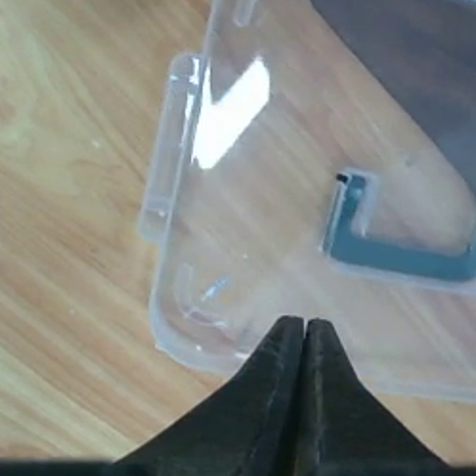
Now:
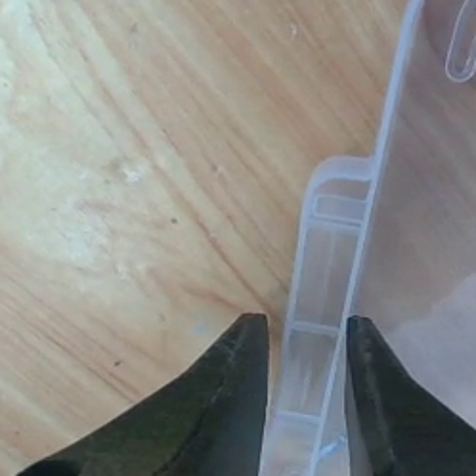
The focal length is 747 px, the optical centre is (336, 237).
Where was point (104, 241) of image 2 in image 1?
[83, 181]
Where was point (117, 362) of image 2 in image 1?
[92, 249]
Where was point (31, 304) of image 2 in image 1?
[46, 220]
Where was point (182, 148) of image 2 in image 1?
[121, 129]
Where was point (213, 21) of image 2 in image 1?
[132, 67]
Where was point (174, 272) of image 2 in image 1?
[121, 195]
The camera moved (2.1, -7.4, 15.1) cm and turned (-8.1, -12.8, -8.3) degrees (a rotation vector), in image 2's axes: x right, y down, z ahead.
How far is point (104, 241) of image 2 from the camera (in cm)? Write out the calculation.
In image 1: (83, 181)
Lens distortion: small
Corrected for the turn = (83, 181) rotated by (8.1, 12.8, 8.3) degrees = (273, 55)
Parallax in y = 55 - 241 = -186 px
Pixels from centre = 55 - 237 = -182 px
Depth = (focal length * move down - pixels from centre * move ahead) / parallax = (747 * (-7.4) - (-182) * 15.1) / (-186) = (-5527.8 - (-2748.2)) / (-186) = -2779.6 / (-186) = 14.9 cm
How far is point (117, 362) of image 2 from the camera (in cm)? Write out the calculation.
In image 1: (92, 249)
Lens distortion: small
Corrected for the turn = (92, 249) rotated by (8.1, 12.8, 8.3) degrees = (273, 122)
Parallax in y = 122 - 362 = -240 px
Pixels from centre = 122 - 237 = -115 px
Depth = (focal length * move down - pixels from centre * move ahead) / parallax = (747 * (-7.4) - (-115) * 15.1) / (-240) = (-5527.8 - (-1736.5)) / (-240) = -3791.3 / (-240) = 15.8 cm
